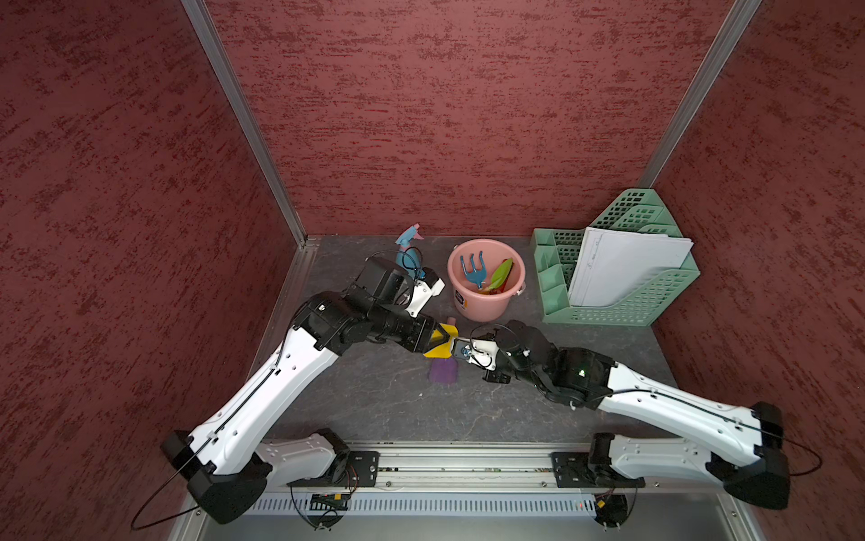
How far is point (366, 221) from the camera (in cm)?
121.5
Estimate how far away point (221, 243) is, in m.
0.823
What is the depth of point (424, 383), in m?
0.890
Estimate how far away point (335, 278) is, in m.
1.113
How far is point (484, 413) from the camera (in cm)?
84.0
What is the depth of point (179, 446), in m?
0.382
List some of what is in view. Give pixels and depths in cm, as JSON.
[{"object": "green plastic file organizer", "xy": [557, 251], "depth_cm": 108.6}]
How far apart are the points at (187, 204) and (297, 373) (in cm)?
55.3
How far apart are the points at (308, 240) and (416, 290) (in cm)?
83.1
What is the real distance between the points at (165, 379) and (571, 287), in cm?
99.9
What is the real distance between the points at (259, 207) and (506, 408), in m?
0.924
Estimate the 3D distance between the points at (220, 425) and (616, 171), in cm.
116.6
